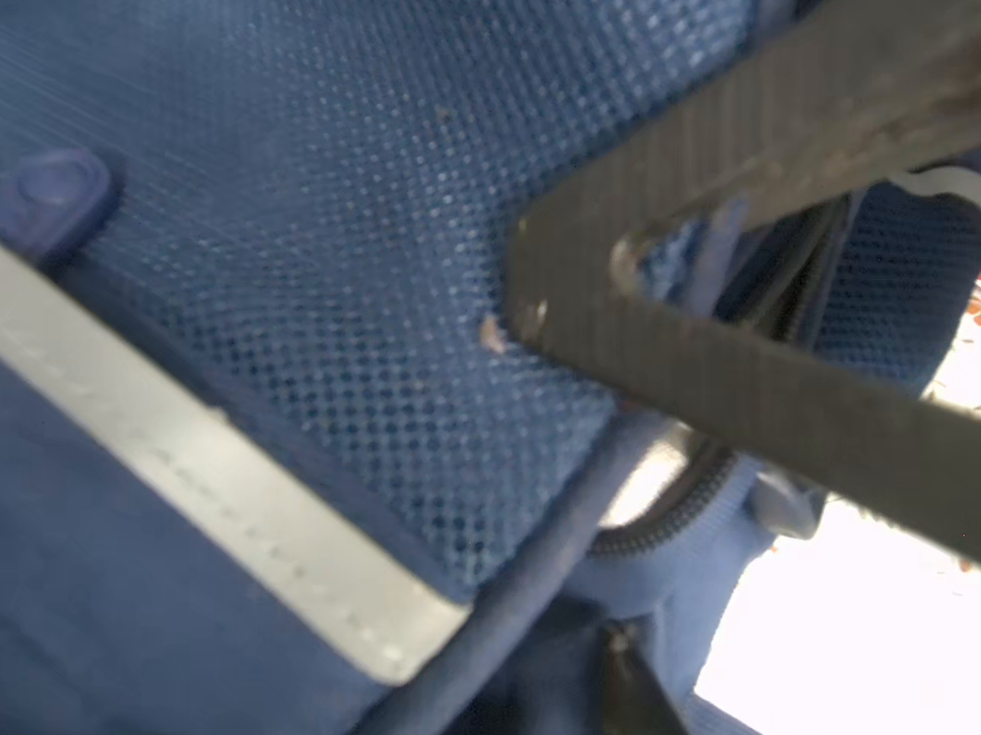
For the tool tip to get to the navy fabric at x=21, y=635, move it 5.8 cm to the left, 3.2 cm up and 1.9 cm back.
